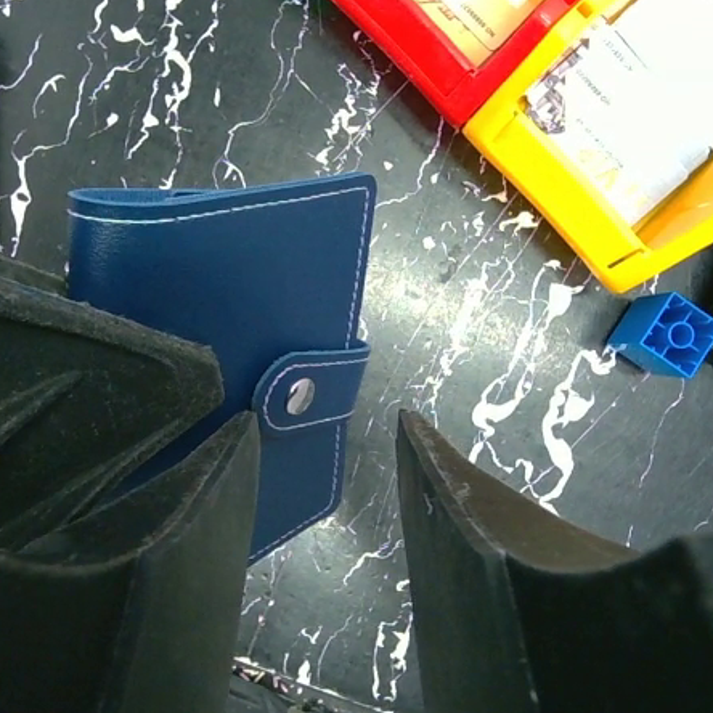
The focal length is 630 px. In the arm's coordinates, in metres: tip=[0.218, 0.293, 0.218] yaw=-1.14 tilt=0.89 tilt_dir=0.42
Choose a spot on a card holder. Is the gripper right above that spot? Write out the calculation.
Card holder: at (248, 273)
Spot straight below the gripper: (327, 424)
Error right in the image ≈ -0.017 m
Error up in the image ≈ 0.034 m
Image right, in the arm's axes = (cos(yaw), sin(yaw)) = (cos(-1.14), sin(-1.14)) = (0.418, -0.909)
Image up, in the arm's axes = (-sin(yaw), cos(yaw)) = (0.909, 0.418)
Move = error right × image right + error up × image up = -0.017 × (0.418, -0.909) + 0.034 × (0.909, 0.418) = (0.024, 0.030) m
New position = tip + move = (0.218, 0.293) + (0.024, 0.030) = (0.242, 0.323) m
Length of the move = √(0.024² + 0.030²) = 0.038 m
Lined up (within 0.02 m)? 0.038 ≥ 0.02, so no
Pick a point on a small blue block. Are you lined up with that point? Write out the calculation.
Small blue block: at (665, 334)
Spot straight below the gripper: (327, 424)
Error right in the image ≈ 0.170 m
Error up in the image ≈ 0.028 m
Image right, in the arm's axes = (cos(yaw), sin(yaw)) = (cos(-1.14), sin(-1.14)) = (0.418, -0.909)
Image up, in the arm's axes = (-sin(yaw), cos(yaw)) = (0.909, 0.418)
Move = error right × image right + error up × image up = 0.170 × (0.418, -0.909) + 0.028 × (0.909, 0.418) = (0.097, -0.143) m
New position = tip + move = (0.218, 0.293) + (0.097, -0.143) = (0.315, 0.150) m
Length of the move = √(0.097² + (-0.143)²) = 0.173 m
Lined up (within 0.02 m)? 0.173 ≥ 0.02, so no
